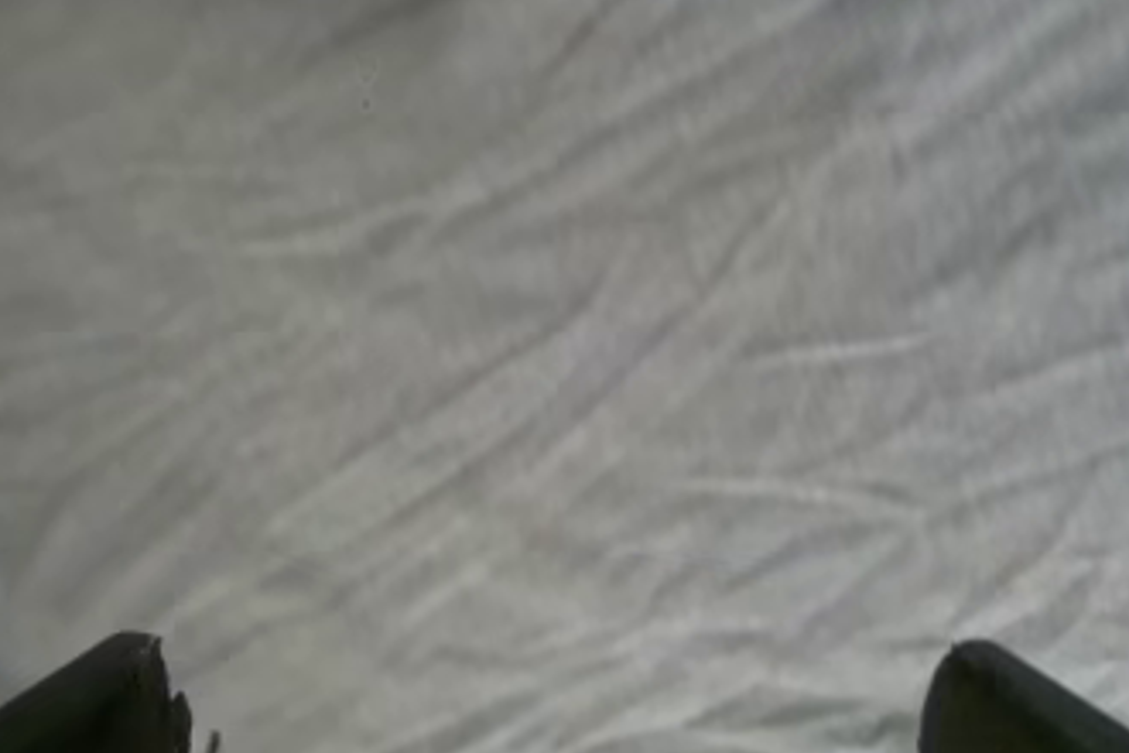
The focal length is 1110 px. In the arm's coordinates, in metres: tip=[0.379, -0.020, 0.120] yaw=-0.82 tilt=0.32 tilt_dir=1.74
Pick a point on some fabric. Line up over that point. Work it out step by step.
Fabric: pixel (562, 203)
Spot straight below the gripper: (732, 308)
Error right in the picture ≈ -0.033 m
Error up in the picture ≈ 0.019 m
Picture right, in the arm's axes = (cos(yaw), sin(yaw)) = (cos(-0.82), sin(-0.82)) = (0.682, -0.731)
Picture up, in the arm's axes = (-sin(yaw), cos(yaw)) = (0.731, 0.682)
Move = error right × picture right + error up × picture up = -0.033 × (0.682, -0.731) + 0.019 × (0.731, 0.682) = (-0.009, 0.037) m
Goal = tip + move = (0.379, -0.020) + (-0.009, 0.037) = (0.370, 0.017) m
Length of the move = √((-0.009)² + 0.037²) = 0.038 m
Lined up before moving (within 0.02 m)? 0.038 ≥ 0.02, so no
